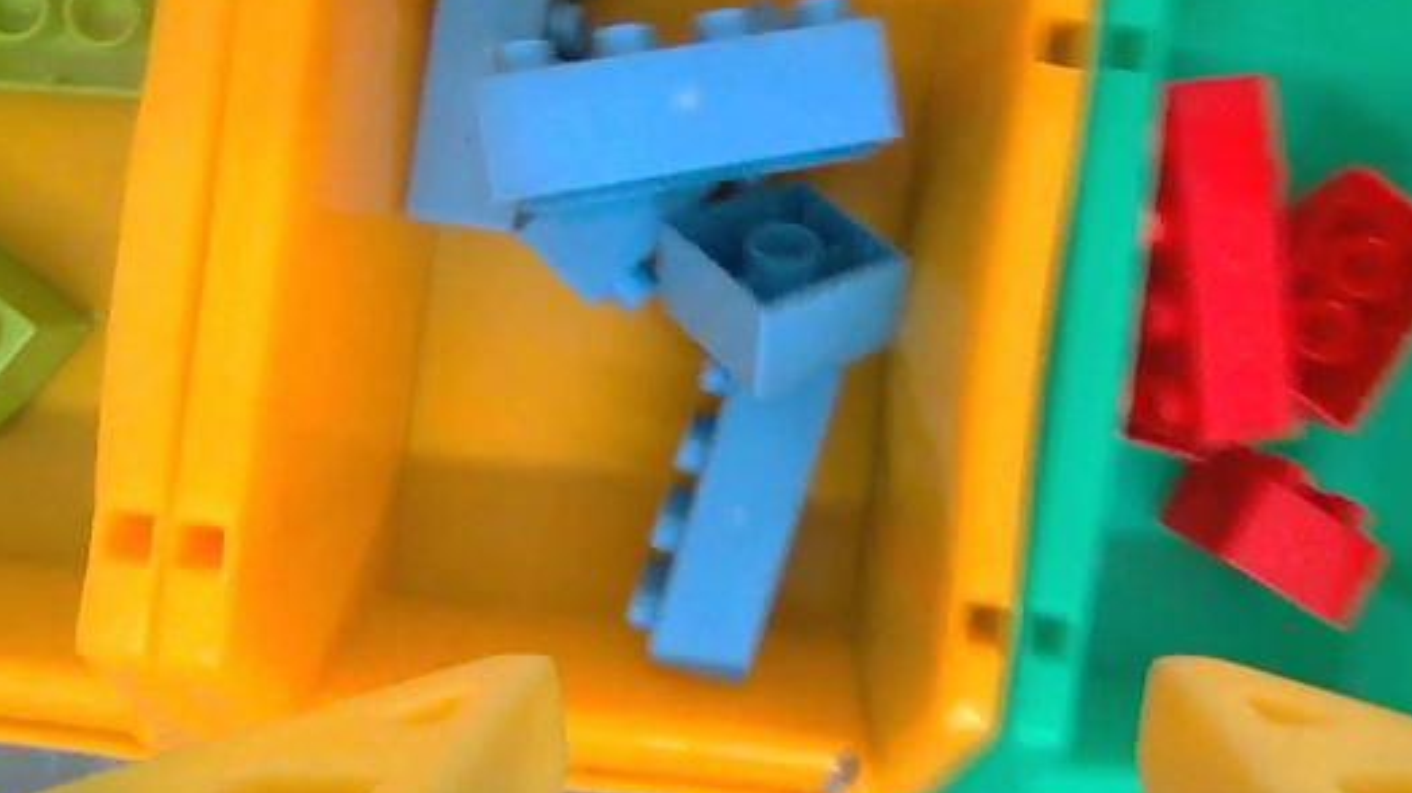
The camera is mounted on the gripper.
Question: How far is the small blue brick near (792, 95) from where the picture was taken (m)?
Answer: 0.166 metres

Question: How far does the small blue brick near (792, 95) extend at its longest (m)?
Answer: 0.063 metres

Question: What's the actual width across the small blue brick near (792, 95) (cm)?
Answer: 2.1 centimetres

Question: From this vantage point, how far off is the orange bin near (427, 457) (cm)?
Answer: 22.2 centimetres

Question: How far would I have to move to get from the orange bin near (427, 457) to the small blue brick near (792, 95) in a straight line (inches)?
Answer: 4.6 inches

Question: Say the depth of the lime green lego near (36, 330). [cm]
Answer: 19.6 centimetres

